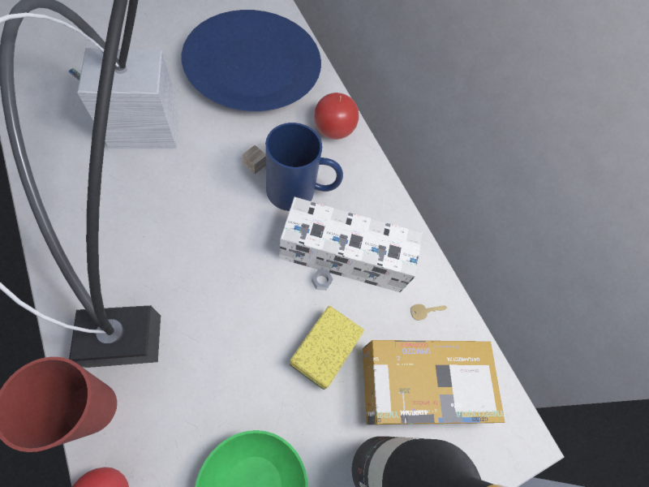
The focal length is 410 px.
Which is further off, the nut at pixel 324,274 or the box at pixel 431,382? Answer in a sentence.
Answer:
That would be the nut.
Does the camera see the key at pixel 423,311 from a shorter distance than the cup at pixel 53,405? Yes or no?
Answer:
No
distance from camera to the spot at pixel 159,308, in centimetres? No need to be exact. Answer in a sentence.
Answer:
The spot at pixel 159,308 sits about 55 cm away.
